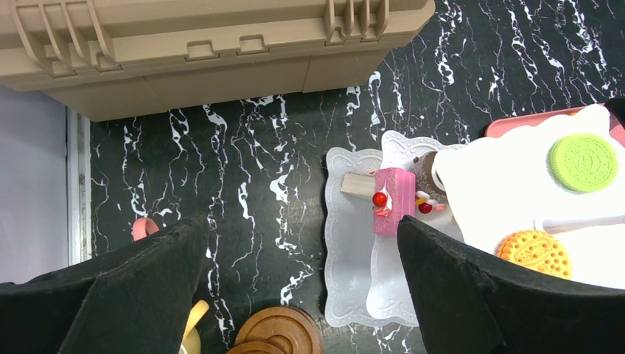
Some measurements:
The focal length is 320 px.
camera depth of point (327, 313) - 42.0 cm.
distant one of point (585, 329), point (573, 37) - Point (573, 37).
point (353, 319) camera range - 42.5 cm.
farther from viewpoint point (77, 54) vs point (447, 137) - Point (447, 137).
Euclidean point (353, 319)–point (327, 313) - 3.7 cm.
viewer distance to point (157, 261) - 9.8 cm.
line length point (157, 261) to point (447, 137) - 51.0 cm.
